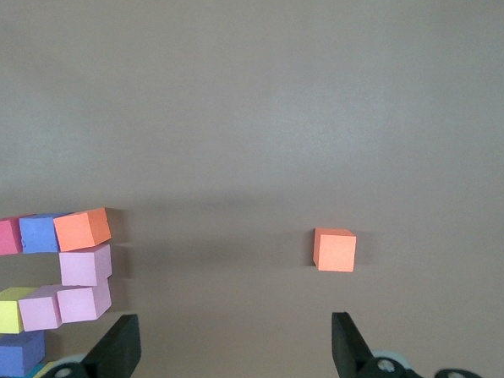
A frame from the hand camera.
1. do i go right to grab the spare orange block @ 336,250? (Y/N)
Y
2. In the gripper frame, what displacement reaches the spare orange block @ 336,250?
right 14.5 cm, down 7.0 cm, forward 37.4 cm
